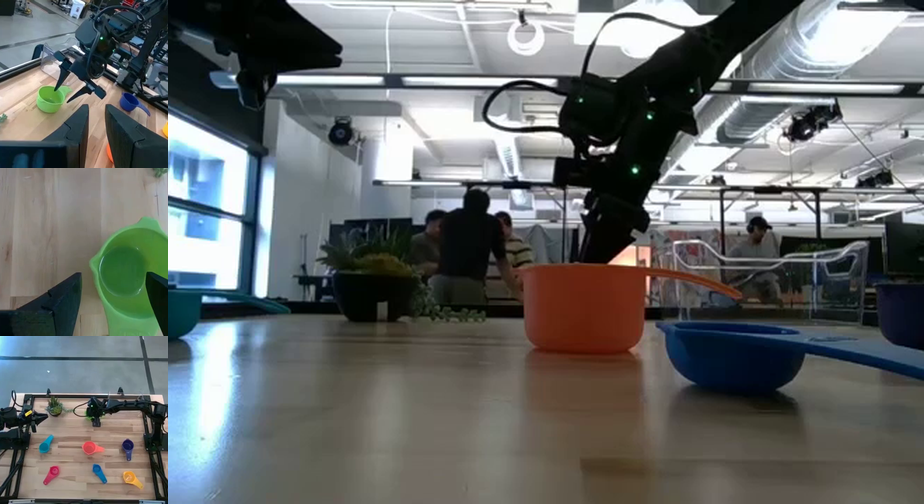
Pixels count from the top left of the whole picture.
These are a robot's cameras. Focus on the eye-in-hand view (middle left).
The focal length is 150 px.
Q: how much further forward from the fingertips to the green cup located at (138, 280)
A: 5.3cm
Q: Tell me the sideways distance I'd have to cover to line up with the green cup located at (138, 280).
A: 3.2cm right
